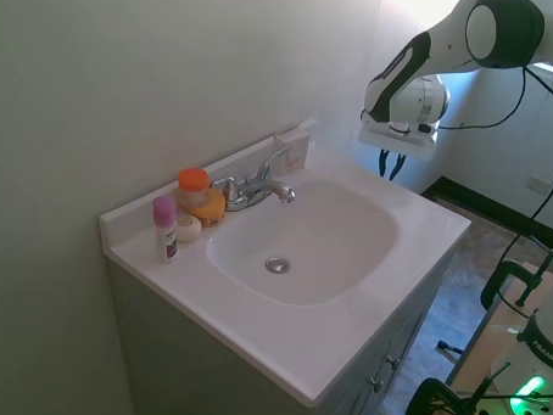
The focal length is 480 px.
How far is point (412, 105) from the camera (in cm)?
101.8
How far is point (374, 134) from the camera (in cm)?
122.4
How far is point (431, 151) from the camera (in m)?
1.192
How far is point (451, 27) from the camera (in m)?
0.819
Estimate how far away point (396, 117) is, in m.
1.033
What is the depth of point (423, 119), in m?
1.054
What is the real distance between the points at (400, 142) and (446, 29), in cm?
39.5
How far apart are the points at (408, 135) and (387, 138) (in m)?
0.052
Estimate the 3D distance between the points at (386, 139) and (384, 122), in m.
0.181
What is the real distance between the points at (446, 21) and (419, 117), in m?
0.234
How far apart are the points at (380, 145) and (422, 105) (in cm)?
22.3
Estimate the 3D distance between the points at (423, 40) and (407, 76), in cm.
6.9
